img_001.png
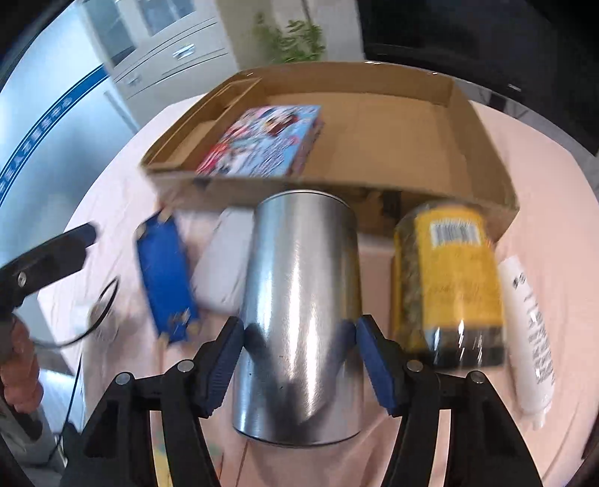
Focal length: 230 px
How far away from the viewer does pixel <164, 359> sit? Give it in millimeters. 212 millimetres.
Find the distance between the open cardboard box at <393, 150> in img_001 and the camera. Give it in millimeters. 291 millimetres.
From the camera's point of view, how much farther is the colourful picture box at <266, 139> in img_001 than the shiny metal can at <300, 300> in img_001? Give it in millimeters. 178 millimetres.
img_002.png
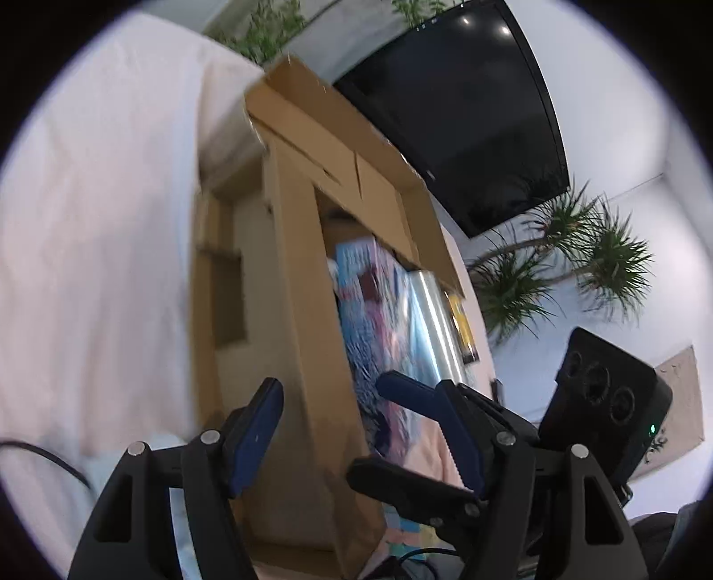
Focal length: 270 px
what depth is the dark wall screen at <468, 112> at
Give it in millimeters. 760 millimetres.
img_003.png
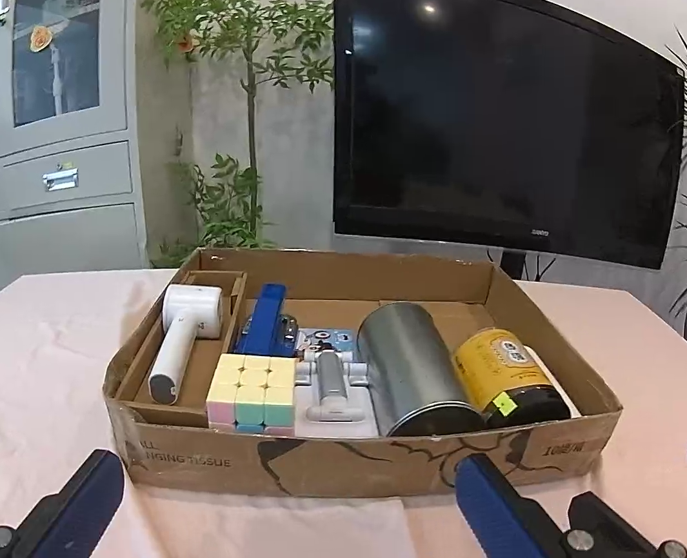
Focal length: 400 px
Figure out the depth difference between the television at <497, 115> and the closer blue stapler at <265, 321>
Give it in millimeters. 528 millimetres.
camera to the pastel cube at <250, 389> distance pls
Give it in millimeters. 251 millimetres.
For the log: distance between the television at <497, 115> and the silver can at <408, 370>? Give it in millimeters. 826 millimetres.
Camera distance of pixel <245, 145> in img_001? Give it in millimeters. 291 millimetres.
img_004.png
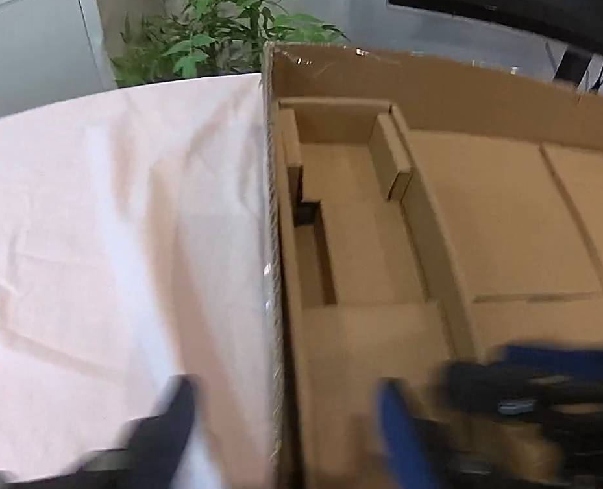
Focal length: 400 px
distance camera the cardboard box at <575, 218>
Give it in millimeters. 270 millimetres.
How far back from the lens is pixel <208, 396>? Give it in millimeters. 188 millimetres.
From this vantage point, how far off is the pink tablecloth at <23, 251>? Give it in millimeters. 233 millimetres.
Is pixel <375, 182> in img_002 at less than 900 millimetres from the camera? Yes.
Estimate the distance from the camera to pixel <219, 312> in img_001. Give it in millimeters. 217 millimetres.
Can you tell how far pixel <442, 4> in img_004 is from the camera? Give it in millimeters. 595 millimetres.
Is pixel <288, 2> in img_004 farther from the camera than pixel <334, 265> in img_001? Yes.
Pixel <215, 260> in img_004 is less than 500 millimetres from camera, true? Yes.
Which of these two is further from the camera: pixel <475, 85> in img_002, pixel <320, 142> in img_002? Pixel <475, 85> in img_002.
